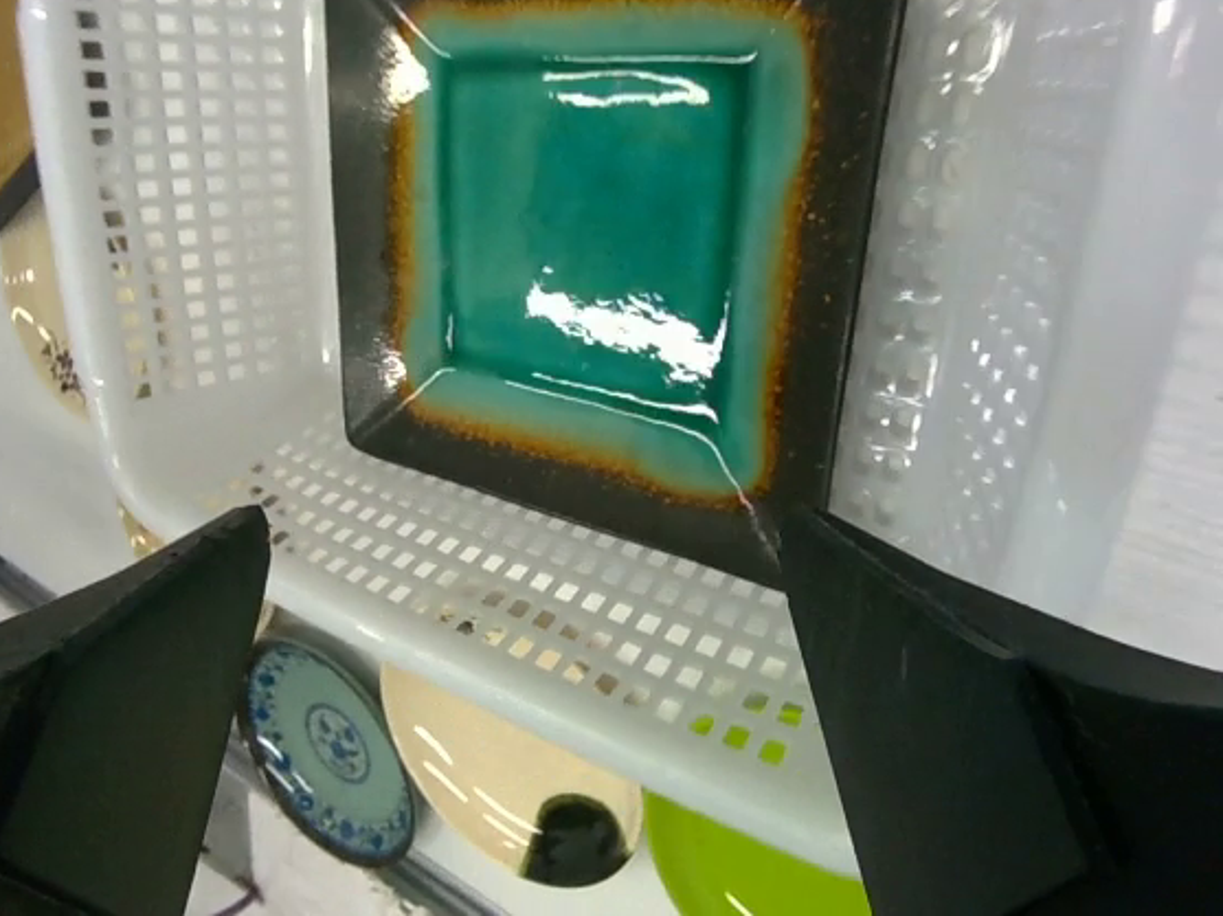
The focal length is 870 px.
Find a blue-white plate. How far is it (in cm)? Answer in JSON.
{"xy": [312, 728], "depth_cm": 51.8}
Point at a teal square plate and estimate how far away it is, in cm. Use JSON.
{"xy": [611, 104], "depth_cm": 27.3}
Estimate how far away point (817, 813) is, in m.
0.216
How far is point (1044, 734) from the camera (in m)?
0.074
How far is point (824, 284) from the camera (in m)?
0.241
